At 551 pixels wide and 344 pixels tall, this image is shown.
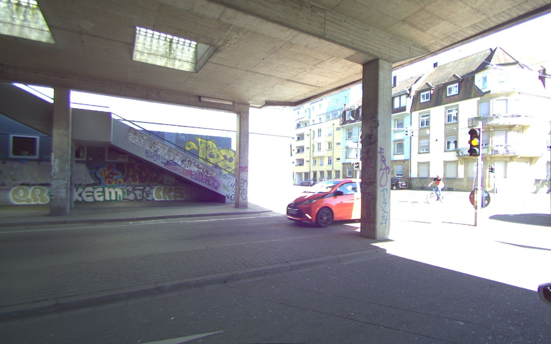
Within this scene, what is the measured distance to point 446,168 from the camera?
1454 inches

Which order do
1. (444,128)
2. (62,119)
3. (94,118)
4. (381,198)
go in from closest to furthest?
1. (381,198)
2. (62,119)
3. (94,118)
4. (444,128)

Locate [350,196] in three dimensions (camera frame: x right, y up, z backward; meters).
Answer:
(2.33, -0.69, -9.03)

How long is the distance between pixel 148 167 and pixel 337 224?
10766 mm

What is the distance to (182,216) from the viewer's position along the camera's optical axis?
1119 cm

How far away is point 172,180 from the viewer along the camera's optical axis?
15438 mm

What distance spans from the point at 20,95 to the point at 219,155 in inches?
351

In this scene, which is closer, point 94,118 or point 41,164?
point 94,118

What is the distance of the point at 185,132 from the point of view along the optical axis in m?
15.7

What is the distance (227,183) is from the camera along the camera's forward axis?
1506 cm

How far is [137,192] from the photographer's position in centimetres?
1455

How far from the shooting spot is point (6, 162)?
1206 centimetres

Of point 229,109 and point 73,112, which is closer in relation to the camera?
point 73,112

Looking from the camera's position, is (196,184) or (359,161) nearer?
(359,161)

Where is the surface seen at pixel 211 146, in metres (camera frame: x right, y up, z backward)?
(-3.84, 1.58, -16.53)

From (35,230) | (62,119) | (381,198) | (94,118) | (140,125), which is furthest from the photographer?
(140,125)

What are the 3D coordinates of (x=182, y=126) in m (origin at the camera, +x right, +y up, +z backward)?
(-5.29, 2.51, -15.69)

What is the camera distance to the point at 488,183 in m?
32.7

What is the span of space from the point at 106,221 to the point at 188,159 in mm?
5045

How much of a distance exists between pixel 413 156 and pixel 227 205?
115ft

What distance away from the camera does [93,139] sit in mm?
11059

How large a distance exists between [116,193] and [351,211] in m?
11.6

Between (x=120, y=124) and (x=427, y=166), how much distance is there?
3826 cm
